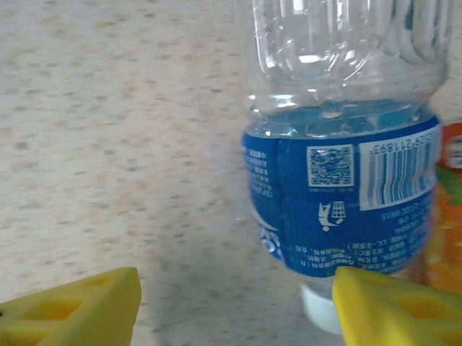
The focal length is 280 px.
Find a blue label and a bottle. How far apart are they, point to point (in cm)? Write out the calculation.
Blue label: pixel (337, 202), depth ≈ 7.9 cm
Bottle: pixel (371, 161), depth ≈ 7.5 cm
Offset in the image plane ≈ 1.3 cm
Depth offset = 7.9 - 7.5 = 0.4 cm
Total distance = sqrt(offset in the image plane^2 + depth offset^2) = sqrt(1.3^2 + 0.4^2) = 1.4 cm
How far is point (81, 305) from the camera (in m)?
0.068
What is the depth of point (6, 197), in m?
0.111
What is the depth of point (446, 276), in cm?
12.6
